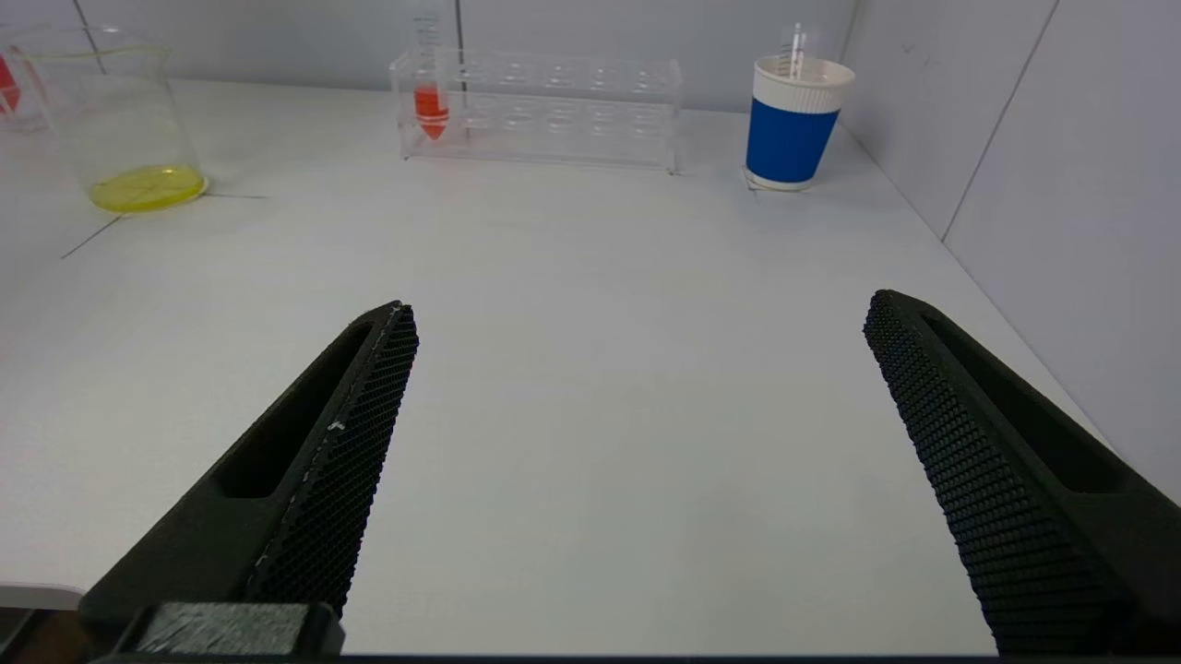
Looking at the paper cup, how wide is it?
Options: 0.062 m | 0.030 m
0.062 m

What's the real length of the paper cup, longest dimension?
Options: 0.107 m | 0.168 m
0.107 m

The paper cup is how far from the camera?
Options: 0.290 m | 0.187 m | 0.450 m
0.450 m

